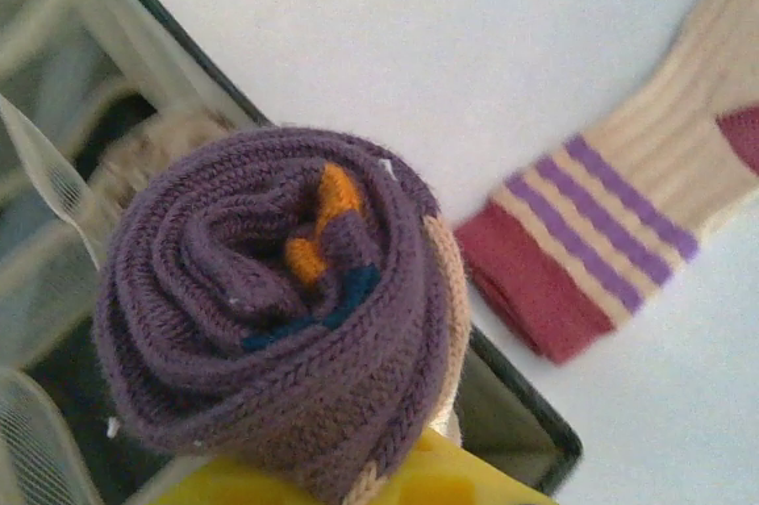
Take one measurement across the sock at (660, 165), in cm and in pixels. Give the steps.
Actual size ~ 7.9 cm
Edge pixels: (611, 113), (719, 226)
Size in the image = sqrt((719 - 611)**2 + (226 - 113)**2) = 156 px
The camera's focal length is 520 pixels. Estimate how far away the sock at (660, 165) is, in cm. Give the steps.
Distance = focal length * actual size / size in the image = 520 * 7.9 / 156 = 26.3 cm
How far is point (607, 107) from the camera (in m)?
0.28
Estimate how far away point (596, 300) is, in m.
0.24
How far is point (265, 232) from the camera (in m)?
0.07
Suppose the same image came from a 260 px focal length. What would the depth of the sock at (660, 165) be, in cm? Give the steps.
Distance = focal length * actual size / size in the image = 260 * 7.9 / 156 = 13.2 cm
